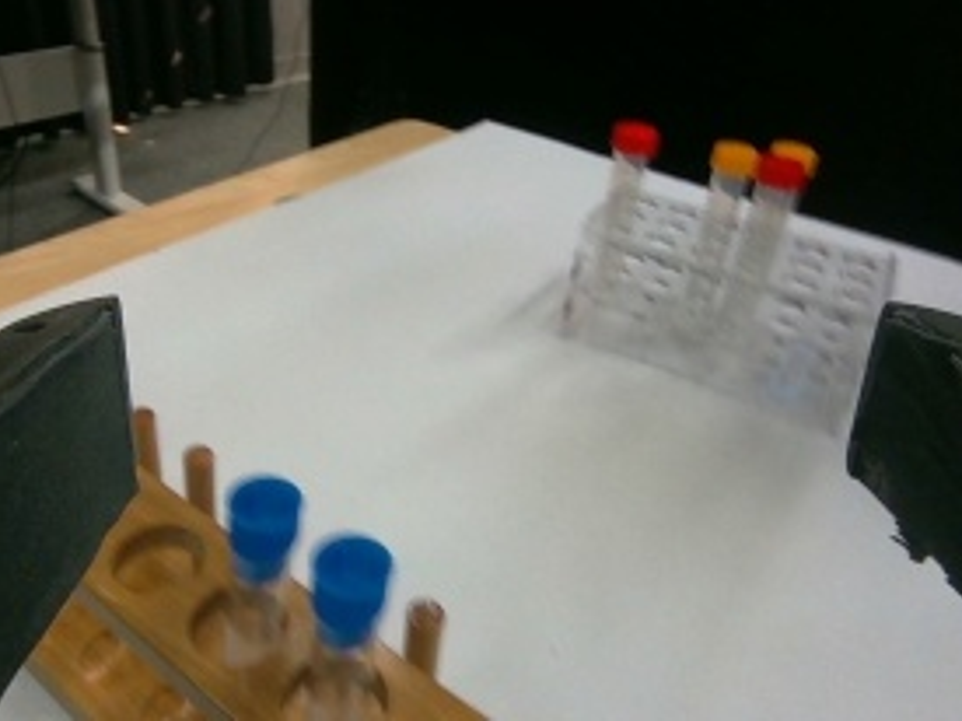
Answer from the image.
(1) What's the span of the blue cap seen at (264, 498) along its longest direction?
Solution: approx. 21 mm
(2) what's the real distance the wooden tube rack seen at (89, 670) to the blue cap seen at (264, 498)
Solution: approx. 127 mm
(3) How wide is the blue cap seen at (264, 498), for grasping purposes?
Solution: approx. 14 mm
(4) Please report the distance between the lens and the blue cap seen at (264, 498).
Solution: approx. 162 mm
